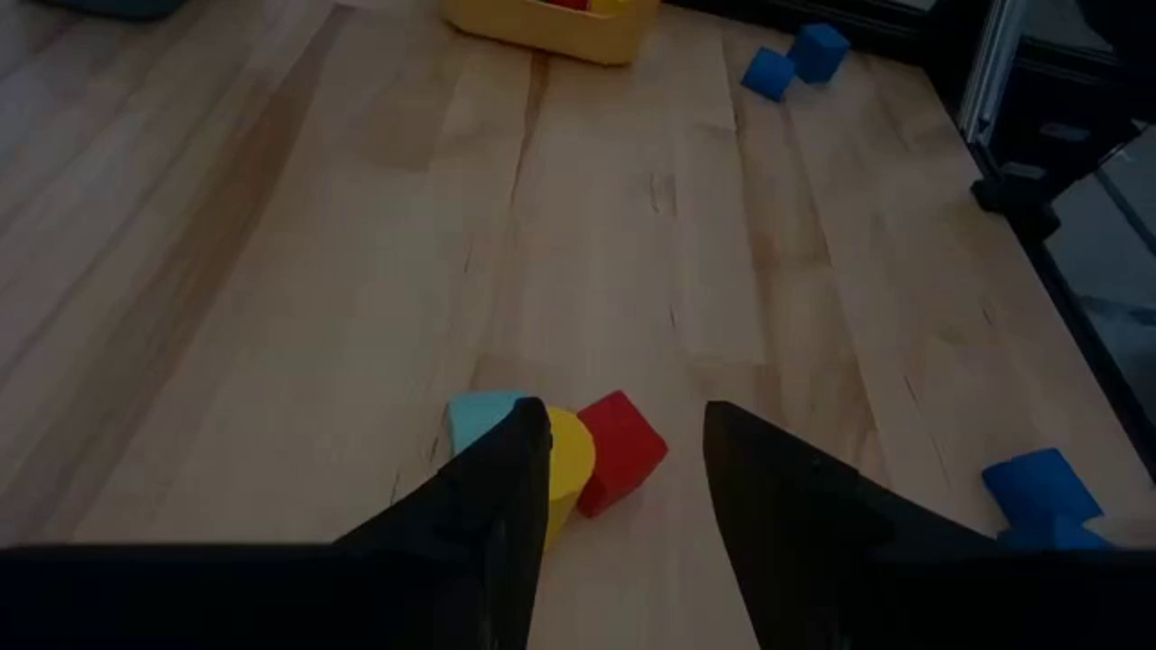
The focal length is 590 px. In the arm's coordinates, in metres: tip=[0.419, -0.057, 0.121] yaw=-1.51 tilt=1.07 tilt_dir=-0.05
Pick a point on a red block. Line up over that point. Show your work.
Red block: at (627, 441)
Where the gripper would land: (542, 608)
Offset right in the picture ≈ 0.022 m
Offset up in the picture ≈ 0.047 m
Picture right, in the arm's axes = (cos(yaw), sin(yaw)) = (cos(-1.51), sin(-1.51)) = (0.061, -0.998)
Picture up, in the arm's axes = (-sin(yaw), cos(yaw)) = (0.998, 0.061)
Move = offset right × picture right + offset up × picture up = 0.022 × (0.061, -0.998) + 0.047 × (0.998, 0.061) = (0.048, -0.019) m
Goal = tip + move = (0.419, -0.057) + (0.048, -0.019) = (0.467, -0.076) m
Distance to move = √(0.048² + (-0.019)²) = 0.052 m
Lined up before the move (within 0.02 m)? 0.052 ≥ 0.02, so no
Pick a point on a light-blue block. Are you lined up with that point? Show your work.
Light-blue block: at (479, 408)
Where the gripper would land: (542, 608)
Offset right in the picture ≈ -0.029 m
Offset up in the picture ≈ 0.061 m
Picture right, in the arm's axes = (cos(yaw), sin(yaw)) = (cos(-1.51), sin(-1.51)) = (0.061, -0.998)
Picture up, in the arm's axes = (-sin(yaw), cos(yaw)) = (0.998, 0.061)
Move = offset right × picture right + offset up × picture up = -0.029 × (0.061, -0.998) + 0.061 × (0.998, 0.061) = (0.059, 0.033) m
Goal = tip + move = (0.419, -0.057) + (0.059, 0.033) = (0.478, -0.024) m
Distance to move = √(0.059² + 0.033²) = 0.068 m
Lined up (within 0.02 m)? 0.068 ≥ 0.02, so no
